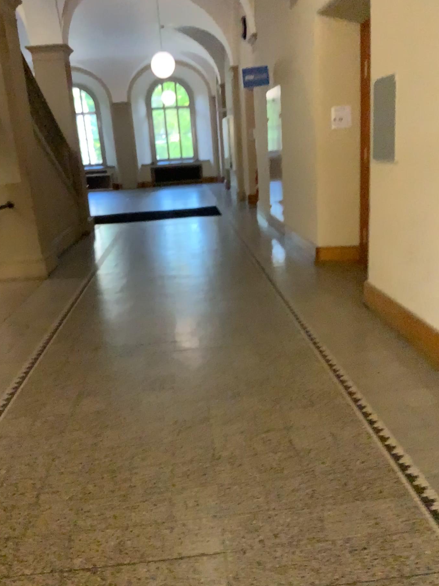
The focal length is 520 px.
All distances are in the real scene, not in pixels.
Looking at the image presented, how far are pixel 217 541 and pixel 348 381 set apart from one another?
148 centimetres

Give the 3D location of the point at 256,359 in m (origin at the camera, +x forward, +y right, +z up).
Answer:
(3.61, 0.26, -0.46)

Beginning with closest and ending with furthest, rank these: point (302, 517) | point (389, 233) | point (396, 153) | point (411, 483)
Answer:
point (302, 517), point (411, 483), point (396, 153), point (389, 233)

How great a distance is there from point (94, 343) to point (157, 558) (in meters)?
2.36

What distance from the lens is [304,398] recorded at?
9.90ft

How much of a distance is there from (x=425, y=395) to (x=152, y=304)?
271 centimetres

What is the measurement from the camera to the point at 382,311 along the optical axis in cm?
417

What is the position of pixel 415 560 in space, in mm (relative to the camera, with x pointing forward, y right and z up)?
(1834, 686, -934)

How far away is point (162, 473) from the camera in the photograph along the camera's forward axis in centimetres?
241

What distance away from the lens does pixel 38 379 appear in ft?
11.6

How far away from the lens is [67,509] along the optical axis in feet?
7.26

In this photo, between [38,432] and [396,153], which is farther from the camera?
[396,153]

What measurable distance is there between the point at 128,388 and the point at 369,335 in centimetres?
183

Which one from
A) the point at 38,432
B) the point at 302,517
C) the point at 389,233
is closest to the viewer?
the point at 302,517

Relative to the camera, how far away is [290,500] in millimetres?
2185

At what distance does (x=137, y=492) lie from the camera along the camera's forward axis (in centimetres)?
229

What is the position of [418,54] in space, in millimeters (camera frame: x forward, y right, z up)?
(3219, 1237, 1479)

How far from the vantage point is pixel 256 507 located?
2155mm

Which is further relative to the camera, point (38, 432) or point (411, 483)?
point (38, 432)

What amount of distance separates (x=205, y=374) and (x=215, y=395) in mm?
323

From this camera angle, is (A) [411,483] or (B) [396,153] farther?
(B) [396,153]

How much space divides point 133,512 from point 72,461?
530mm

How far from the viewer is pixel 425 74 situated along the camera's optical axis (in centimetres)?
315
